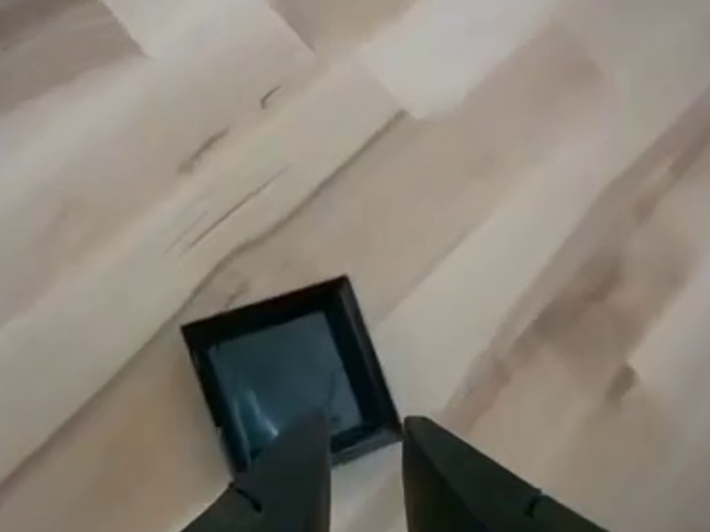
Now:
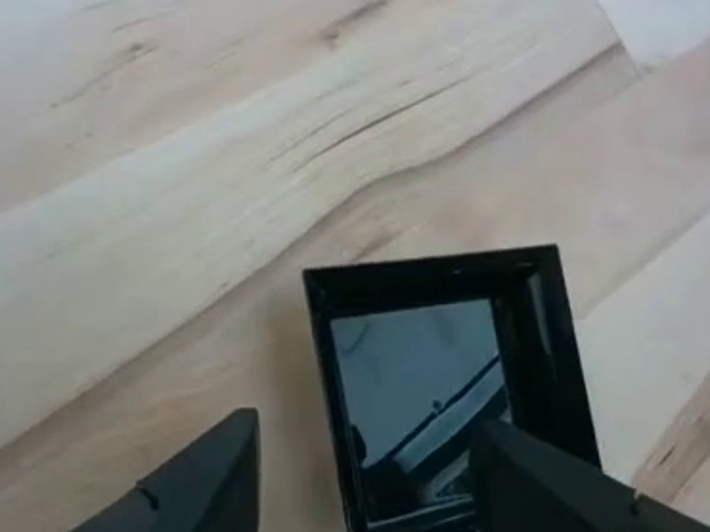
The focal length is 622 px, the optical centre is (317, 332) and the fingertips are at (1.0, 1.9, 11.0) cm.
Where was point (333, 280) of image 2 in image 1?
[200, 328]
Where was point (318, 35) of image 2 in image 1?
[179, 168]
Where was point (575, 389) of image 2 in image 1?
[375, 366]
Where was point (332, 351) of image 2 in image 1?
[211, 372]
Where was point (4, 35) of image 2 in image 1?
out of view
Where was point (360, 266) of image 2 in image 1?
[216, 317]
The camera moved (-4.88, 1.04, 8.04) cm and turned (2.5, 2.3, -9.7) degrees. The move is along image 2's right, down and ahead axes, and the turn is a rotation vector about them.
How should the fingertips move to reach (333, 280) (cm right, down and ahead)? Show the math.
Same point in image 1: (200, 328)
Lens distortion: small
With the camera's turn undone = (200, 328) rotated by (-2.5, -2.3, 9.7) degrees = (174, 333)
Disparity in x = 174 - 333 = -159 px
Pixels from centre = 174 - 317 = -143 px
Depth = (focal length · move right - pixels from centre · move ahead) / disparity = (622 · (-4.88) - (-143) · 8.04) / (-159) = (-3035.36 - (-1149.72)) / (-159) = -1885.64 / (-159) = 11.9 cm
Right of the camera = (x - centre x) · depth / focal length = (333 - 317) · 11.9 / 622 = 0.3 cm
Down from the camera = (y - centre y) · depth / focal length = (280 - 332) · 11.9 / 622 = -1.0 cm
Offset = (right, down, depth) - fingertips = (0.3, -1.0, 11.9) - (1.0, 1.9, 11.0) = (-0.7, -2.9, 0.9) cm
Would closing now pinch that exact spot? no
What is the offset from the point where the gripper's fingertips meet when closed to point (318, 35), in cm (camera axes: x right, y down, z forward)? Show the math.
Same point in image 1: (179, 168)
Lens distortion: small
With the camera's turn undone = (179, 168) rotated by (-2.5, -2.3, 9.7) degrees = (182, 172)
Disparity in y = 172 - 35 = 137 px
Pixels from centre = 172 - 332 = -160 px
Depth = (focal length · move down - pixels from centre · move ahead) / disparity = (622 · 1.04 - (-160) · 8.04) / 137 = (646.88 - (-1286.4)) / 137 = 1933.28 / 137 = 14.1 cm
Right of the camera = (x - centre x) · depth / focal length = (318 - 317) · 14.1 / 622 = 0.0 cm
Down from the camera = (y - centre y) · depth / focal length = (35 - 332) · 14.1 / 622 = -6.7 cm
Offset = (right, down, depth) - fingertips = (0.0, -6.7, 14.1) - (1.0, 1.9, 11.0) = (-1.0, -8.6, 3.1) cm
Would closing now pinch that exact spot? no
